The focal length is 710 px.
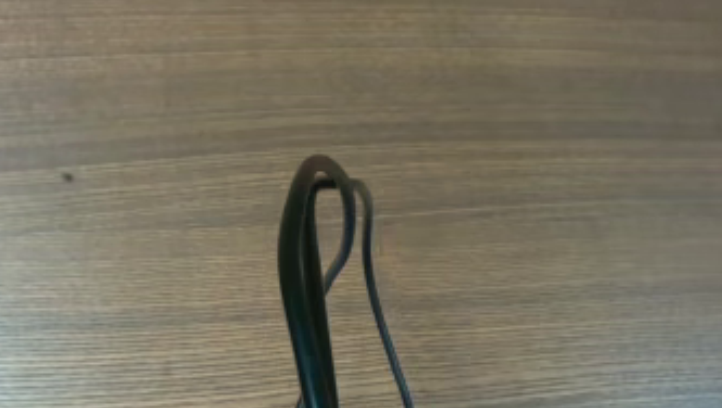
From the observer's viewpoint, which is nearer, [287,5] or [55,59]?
[55,59]

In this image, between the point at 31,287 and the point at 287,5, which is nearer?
the point at 31,287

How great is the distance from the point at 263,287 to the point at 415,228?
0.091 meters

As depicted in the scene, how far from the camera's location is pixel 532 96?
445mm

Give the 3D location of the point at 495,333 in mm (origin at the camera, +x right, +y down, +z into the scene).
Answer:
(71, 69, 374)

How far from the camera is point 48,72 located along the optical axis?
0.383m

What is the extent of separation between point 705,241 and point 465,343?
171 millimetres

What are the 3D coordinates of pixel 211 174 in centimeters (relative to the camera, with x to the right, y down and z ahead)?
(-8.1, -1.5, 37.8)

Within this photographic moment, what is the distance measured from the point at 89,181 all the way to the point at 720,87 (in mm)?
403

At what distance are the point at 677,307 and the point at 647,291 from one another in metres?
0.020

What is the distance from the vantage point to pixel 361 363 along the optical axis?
1.154ft

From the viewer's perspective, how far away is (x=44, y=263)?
1.112 ft

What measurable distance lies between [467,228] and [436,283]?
0.126 feet

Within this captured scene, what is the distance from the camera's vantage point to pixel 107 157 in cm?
37.0

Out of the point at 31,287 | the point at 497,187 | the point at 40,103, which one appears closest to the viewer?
the point at 31,287

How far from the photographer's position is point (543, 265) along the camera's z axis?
15.63 inches

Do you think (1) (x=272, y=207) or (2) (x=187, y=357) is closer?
(2) (x=187, y=357)

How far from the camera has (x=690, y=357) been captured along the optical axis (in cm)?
39.3

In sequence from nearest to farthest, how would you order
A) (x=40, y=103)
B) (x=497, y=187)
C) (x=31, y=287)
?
(x=31, y=287) < (x=40, y=103) < (x=497, y=187)

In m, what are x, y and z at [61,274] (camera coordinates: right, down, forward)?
(-0.147, 0.035, 0.339)

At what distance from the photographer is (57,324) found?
1.077 feet

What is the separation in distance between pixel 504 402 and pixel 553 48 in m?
0.232

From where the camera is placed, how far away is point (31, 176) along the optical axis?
35.6 centimetres
